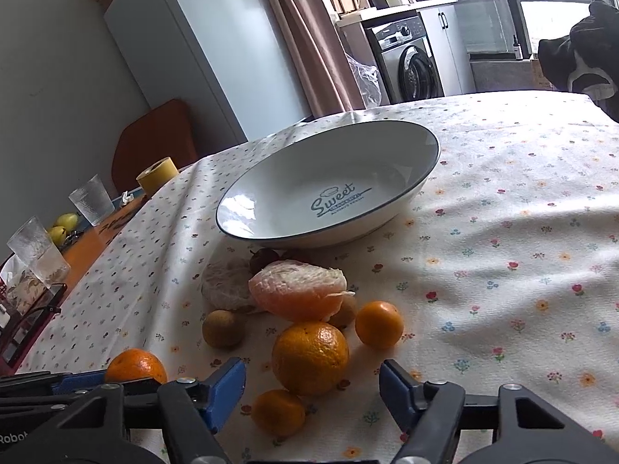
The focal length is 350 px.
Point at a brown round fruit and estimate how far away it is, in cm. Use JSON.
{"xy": [222, 328], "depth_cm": 21.9}
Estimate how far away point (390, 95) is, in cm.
152.5
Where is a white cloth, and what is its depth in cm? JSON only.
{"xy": [528, 265], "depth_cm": 18.2}
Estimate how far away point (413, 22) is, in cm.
151.6
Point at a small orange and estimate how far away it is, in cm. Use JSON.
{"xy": [380, 326], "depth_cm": 17.2}
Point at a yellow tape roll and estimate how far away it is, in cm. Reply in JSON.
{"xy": [152, 179], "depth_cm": 59.4}
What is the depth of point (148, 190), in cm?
60.5
